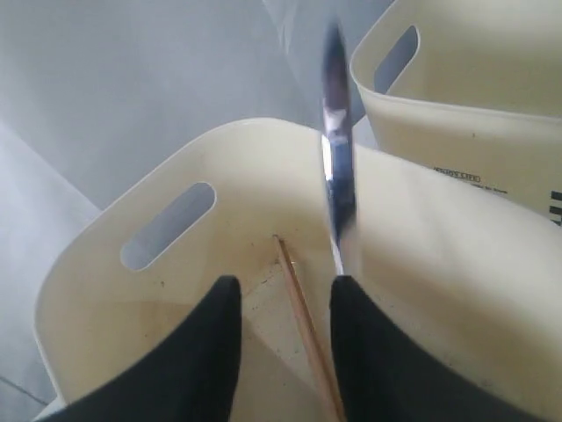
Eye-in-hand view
Taking max over x of the image's centre point and the triangle bin seen at (105, 290), which would be picked, the object or the centre? Format: JSON
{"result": "the centre"}
If you ran np.flipud on the photo, which side would the triangle bin seen at (105, 290) appear on, right or left? Format: JSON
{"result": "left"}
